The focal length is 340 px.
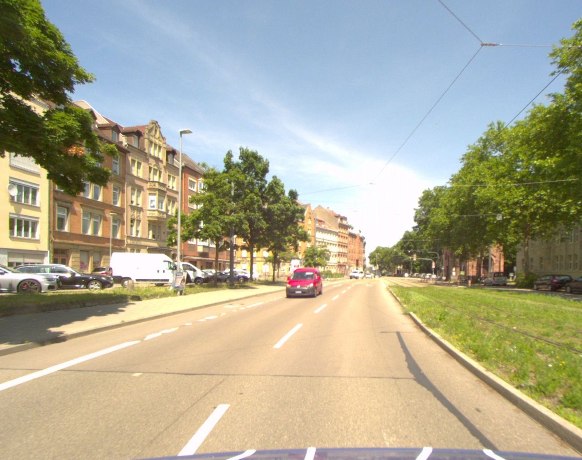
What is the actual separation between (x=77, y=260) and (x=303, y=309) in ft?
91.8

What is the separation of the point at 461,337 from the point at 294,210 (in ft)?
75.4

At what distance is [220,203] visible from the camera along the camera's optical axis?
22934 mm

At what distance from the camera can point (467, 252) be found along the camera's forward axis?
2876 inches

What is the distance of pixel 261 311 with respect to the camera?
46.3 ft

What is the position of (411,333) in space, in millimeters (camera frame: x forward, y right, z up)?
(8342, 3103, -2651)

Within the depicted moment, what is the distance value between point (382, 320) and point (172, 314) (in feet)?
24.9

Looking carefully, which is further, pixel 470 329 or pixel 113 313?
pixel 113 313

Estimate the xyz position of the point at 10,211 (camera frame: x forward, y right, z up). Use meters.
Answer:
(28.02, -21.23, 1.20)

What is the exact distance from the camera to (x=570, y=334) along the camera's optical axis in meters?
7.44

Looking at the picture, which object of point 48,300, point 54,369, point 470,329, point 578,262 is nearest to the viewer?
point 54,369

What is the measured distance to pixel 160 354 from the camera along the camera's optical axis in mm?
6960

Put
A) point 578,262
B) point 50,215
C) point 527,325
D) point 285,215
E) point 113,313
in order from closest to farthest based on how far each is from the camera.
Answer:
point 527,325 < point 113,313 < point 285,215 < point 50,215 < point 578,262

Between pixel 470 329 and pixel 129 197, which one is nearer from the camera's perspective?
pixel 470 329

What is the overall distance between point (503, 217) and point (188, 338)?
30.5 metres

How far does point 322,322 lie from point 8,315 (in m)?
8.96

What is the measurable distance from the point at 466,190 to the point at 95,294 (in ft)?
109

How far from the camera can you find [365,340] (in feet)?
25.6

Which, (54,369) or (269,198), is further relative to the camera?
(269,198)

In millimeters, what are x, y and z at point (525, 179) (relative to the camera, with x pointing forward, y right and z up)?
(32679, 22678, 4782)

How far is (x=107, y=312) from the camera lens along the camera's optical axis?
40.2ft

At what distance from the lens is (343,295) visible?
21.0 metres

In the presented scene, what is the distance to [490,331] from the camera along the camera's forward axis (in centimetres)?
770
